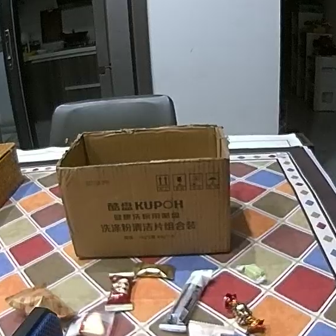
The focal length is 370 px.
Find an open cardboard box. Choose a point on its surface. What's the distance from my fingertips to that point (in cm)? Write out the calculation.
Where the fingertips would meet: at (216, 301), depth ~ 12.9 cm
Open cardboard box: at (148, 196), depth ~ 47.6 cm
Forward = object depth - fingertip depth = 47.6 - 12.9 = 34.7 cm
Right of the fingertips ~ -8.5 cm
Down from the fingertips ~ -4.2 cm
Total distance = sqrt(forward**2 + right**2 + down**2) = sqrt(34.7**2 + (-8.5)**2 + (-4.2)**2) = 36.0 cm
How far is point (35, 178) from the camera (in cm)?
79.9
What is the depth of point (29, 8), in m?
3.306
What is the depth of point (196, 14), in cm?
147.8
